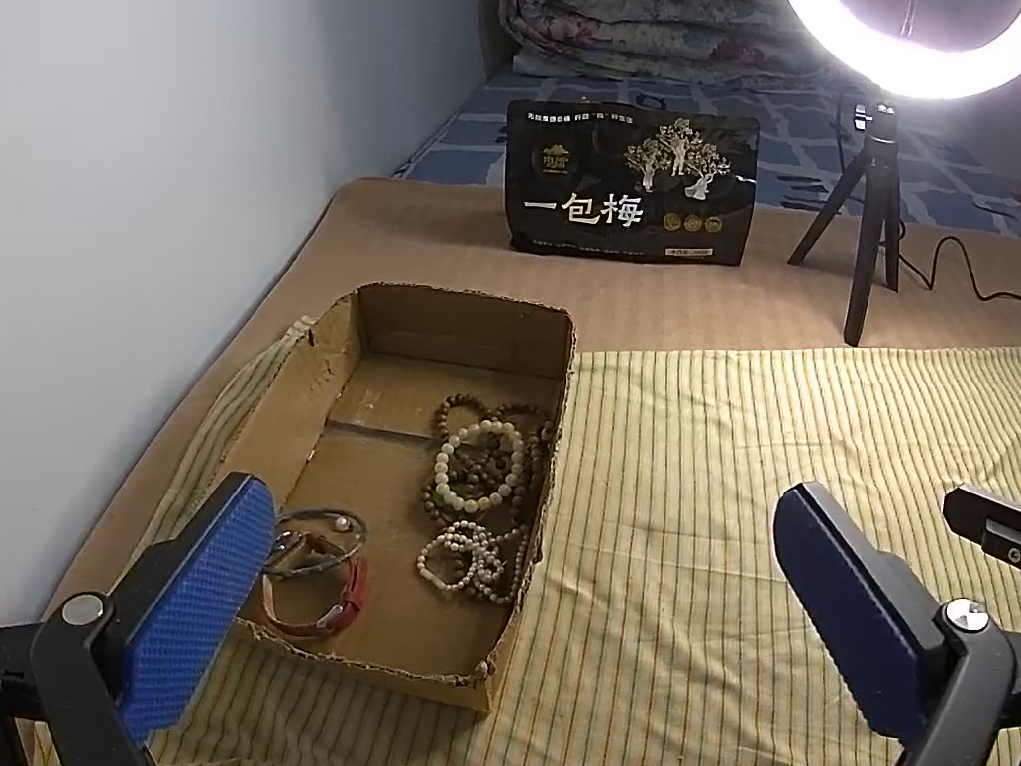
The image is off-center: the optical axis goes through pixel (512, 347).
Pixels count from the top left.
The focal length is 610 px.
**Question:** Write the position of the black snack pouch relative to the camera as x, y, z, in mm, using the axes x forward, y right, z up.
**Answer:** (546, 101, 117)

